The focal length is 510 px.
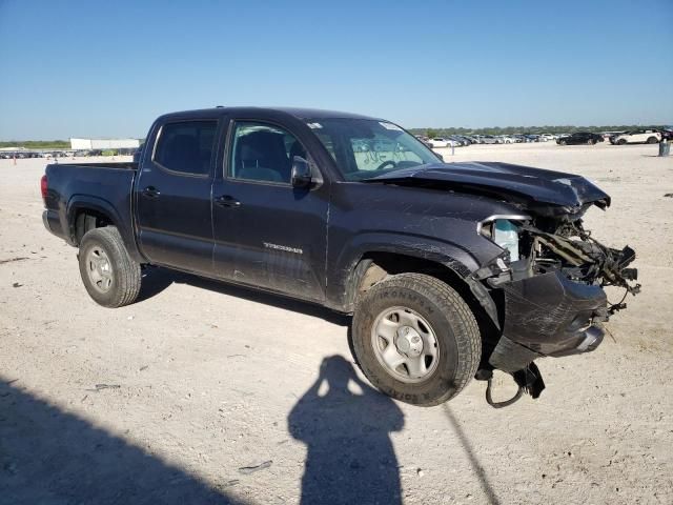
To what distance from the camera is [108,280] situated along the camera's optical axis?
5.33 meters

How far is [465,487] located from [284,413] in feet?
4.00

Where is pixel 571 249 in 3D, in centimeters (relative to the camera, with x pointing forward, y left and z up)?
(347, -160, 2)

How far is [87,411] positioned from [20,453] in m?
0.49

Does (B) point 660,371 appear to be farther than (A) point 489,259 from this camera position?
Yes

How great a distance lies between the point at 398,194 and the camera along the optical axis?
3.40m

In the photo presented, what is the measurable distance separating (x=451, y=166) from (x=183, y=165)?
94.6 inches

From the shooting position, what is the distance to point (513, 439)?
3025 millimetres

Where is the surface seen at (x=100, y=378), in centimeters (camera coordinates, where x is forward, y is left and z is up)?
(379, 176, -94)

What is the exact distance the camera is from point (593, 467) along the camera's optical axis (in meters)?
2.76

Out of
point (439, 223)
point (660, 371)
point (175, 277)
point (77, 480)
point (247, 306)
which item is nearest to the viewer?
point (77, 480)

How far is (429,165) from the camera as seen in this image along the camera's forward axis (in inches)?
165

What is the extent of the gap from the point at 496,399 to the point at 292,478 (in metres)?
1.57

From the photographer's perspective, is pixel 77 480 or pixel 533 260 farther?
pixel 533 260

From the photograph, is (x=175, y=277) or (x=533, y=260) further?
(x=175, y=277)

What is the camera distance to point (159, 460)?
2.81 metres

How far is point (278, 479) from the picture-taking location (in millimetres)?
2662

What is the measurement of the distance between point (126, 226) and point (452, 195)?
3.35 metres

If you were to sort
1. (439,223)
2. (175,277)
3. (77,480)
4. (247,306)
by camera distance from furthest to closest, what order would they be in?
(175,277), (247,306), (439,223), (77,480)

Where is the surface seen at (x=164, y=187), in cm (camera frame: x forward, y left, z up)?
(467, 158, 59)

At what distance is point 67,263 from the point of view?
731 centimetres

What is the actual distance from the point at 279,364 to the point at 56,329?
2.30 meters

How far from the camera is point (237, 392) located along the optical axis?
3.57 metres
